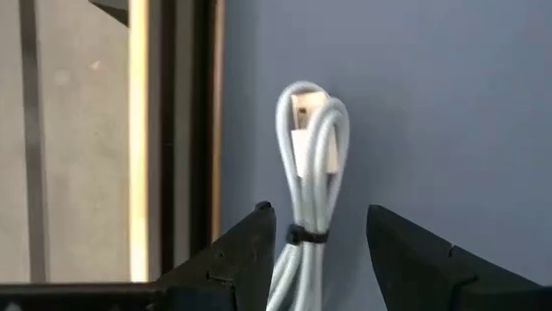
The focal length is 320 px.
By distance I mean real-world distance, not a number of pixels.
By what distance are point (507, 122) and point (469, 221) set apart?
36 millimetres

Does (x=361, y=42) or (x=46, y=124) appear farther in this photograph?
(x=46, y=124)

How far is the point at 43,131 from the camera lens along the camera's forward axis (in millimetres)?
1251

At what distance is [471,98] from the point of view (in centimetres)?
10.6

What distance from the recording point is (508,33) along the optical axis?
0.10 meters

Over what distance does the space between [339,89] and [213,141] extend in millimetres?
54

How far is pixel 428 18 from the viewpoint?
10.9 cm

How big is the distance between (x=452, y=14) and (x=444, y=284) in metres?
0.09

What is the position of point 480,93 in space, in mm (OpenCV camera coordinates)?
(70, -21, 106)

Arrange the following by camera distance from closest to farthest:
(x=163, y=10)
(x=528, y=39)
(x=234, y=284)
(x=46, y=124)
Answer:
(x=234, y=284) < (x=528, y=39) < (x=163, y=10) < (x=46, y=124)

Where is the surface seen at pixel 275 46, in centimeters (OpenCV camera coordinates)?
(0.0, -4.2, 12.3)

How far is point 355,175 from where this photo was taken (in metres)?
0.12

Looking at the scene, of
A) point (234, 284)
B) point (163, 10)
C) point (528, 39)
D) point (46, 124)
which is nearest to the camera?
point (234, 284)

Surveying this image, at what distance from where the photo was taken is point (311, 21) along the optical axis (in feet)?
0.39

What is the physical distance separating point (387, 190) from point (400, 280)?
4.2 cm

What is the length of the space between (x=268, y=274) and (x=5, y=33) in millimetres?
1630

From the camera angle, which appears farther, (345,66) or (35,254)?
(35,254)

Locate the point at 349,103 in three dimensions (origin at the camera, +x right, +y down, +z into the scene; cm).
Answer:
(2.7, -1.9, 11.7)

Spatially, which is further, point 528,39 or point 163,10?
point 163,10

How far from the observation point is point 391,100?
11.3 centimetres

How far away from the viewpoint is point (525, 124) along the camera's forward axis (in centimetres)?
10.2

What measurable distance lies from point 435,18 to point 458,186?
59mm

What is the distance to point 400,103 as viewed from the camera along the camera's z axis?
0.11 meters
